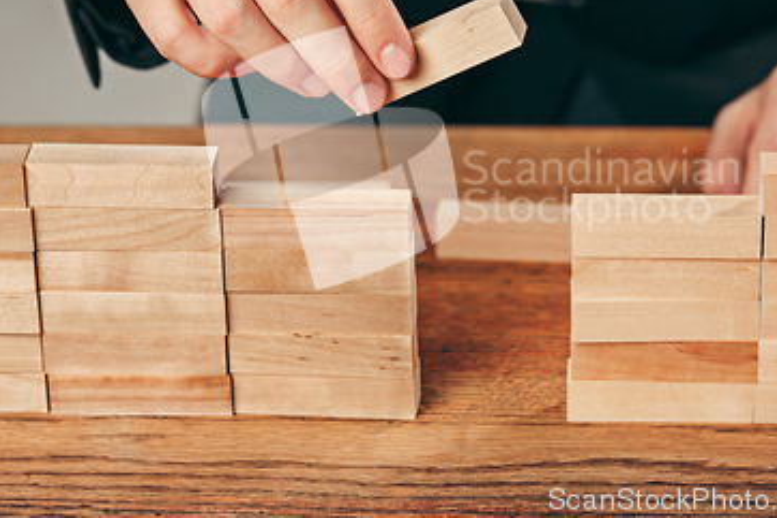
The depth of the wooden block at (121, 177) is 40 centimetres.
Judging from the image, the wooden block at (121, 177) is about 7 centimetres long.
